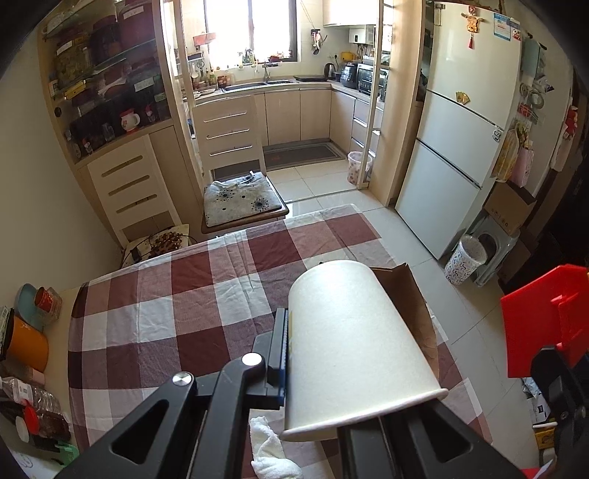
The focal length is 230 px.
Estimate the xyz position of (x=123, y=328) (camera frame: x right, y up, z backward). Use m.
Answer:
(-0.411, -0.201, -0.429)

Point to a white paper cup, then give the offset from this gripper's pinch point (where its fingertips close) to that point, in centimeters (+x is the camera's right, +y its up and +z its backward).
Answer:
[353, 343], offset (2.5, -0.1, 5.2)

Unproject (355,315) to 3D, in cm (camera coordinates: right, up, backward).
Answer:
(2.9, -2.9, -9.2)

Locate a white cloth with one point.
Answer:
(269, 450)

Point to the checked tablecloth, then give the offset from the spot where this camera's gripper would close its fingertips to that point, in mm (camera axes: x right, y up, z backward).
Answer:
(166, 295), offset (-299, -80, -361)

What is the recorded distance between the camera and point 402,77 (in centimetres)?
108.9

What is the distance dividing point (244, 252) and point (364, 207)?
5.032ft

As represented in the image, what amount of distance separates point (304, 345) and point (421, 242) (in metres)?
1.809

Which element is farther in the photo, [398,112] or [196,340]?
[398,112]

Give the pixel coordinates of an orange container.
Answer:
(26, 346)

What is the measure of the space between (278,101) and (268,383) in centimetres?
266.2

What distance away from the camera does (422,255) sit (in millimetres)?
1475

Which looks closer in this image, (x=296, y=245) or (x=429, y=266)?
(x=296, y=245)

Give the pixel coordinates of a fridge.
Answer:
[460, 140]

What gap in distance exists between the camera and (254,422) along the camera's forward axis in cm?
29.1

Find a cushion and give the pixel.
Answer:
[239,199]

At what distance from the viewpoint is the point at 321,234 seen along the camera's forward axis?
23.00 inches

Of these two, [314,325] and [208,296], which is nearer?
[314,325]

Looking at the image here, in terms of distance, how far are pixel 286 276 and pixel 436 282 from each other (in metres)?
1.330

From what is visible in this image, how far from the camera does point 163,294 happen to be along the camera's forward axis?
494mm

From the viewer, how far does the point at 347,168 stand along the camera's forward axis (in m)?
2.253

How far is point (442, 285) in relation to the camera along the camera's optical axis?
1.285 m

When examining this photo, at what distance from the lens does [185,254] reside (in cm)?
57.8
